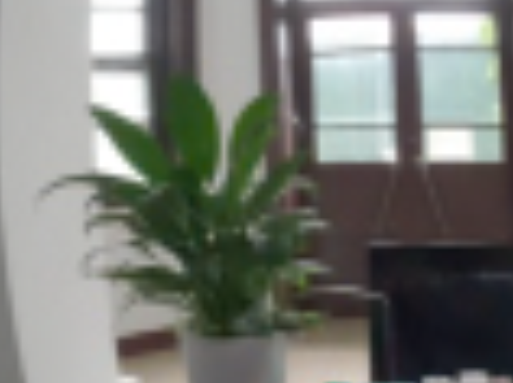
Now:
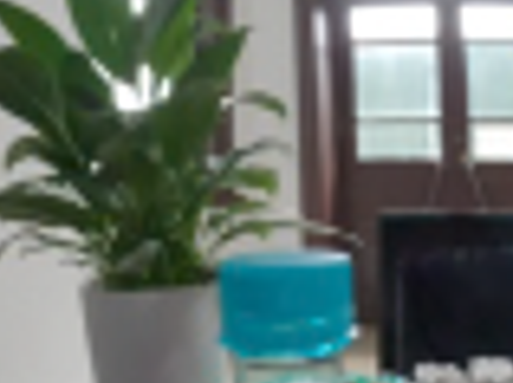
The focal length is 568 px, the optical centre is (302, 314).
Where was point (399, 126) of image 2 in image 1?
[356, 131]
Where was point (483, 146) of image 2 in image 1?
[436, 147]
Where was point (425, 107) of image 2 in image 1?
[380, 112]
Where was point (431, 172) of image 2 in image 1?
[387, 173]
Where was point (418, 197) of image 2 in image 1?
[375, 201]
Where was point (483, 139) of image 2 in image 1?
[436, 141]
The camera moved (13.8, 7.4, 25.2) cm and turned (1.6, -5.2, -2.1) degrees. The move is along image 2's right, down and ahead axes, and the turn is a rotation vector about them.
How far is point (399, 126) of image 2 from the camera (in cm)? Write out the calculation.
Match in image 1: (356, 131)
Lens distortion: too large to triangulate
Depth ≈ 346.9 cm
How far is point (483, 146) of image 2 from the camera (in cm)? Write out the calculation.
Match in image 1: (436, 147)
Lens distortion: too large to triangulate
Depth ≈ 333.1 cm
